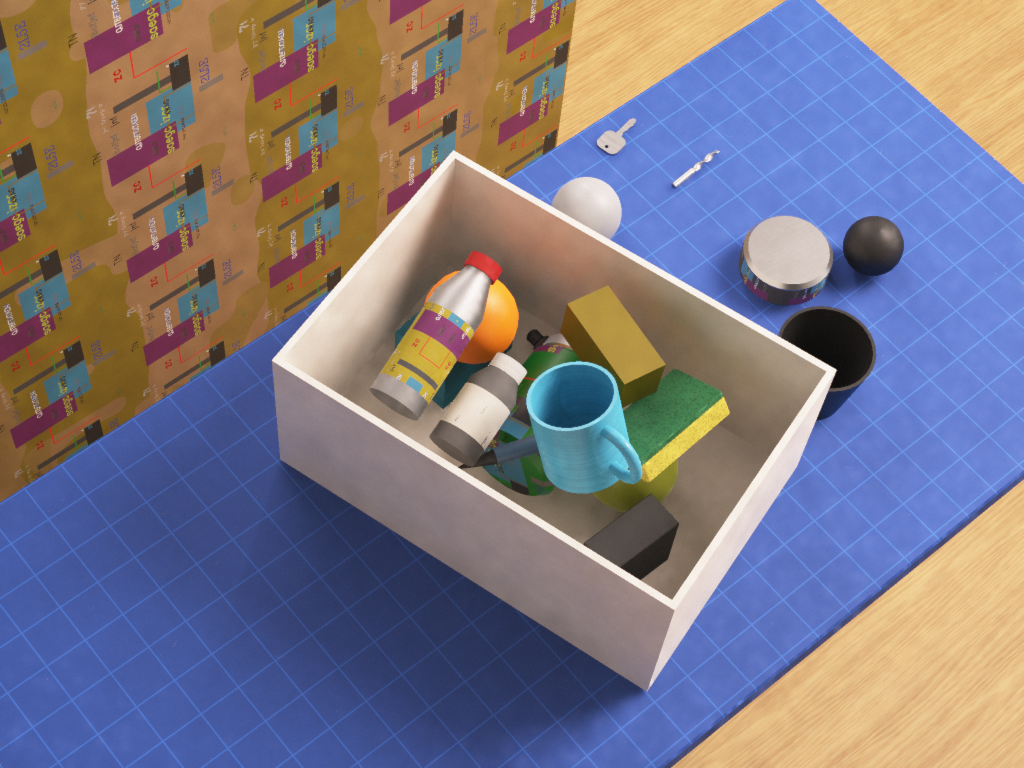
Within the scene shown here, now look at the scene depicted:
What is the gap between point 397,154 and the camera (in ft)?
7.839

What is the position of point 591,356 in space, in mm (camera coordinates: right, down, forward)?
(66, -23, 1605)

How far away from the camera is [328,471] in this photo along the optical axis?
65.05 inches

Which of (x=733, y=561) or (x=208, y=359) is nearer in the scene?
(x=733, y=561)

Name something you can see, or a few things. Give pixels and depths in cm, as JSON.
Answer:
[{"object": "ball", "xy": [590, 205], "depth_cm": 177.6}, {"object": "box", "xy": [637, 538], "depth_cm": 159.4}]

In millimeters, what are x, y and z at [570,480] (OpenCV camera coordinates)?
(47, 77, 1544)

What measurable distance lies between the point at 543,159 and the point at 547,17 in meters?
0.568

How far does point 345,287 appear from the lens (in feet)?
5.223

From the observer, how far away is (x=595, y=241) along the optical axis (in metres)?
1.632

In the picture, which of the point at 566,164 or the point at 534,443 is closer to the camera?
the point at 534,443

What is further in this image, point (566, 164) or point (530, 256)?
point (566, 164)

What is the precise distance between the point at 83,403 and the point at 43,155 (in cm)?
47.4

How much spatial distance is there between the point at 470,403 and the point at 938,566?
48.39 inches

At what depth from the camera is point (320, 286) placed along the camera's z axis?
2.503 m

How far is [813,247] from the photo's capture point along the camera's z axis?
1.804 meters

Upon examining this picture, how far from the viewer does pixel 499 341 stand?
64.18 inches

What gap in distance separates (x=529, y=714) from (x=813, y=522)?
1.024 feet

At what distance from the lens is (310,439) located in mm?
1623
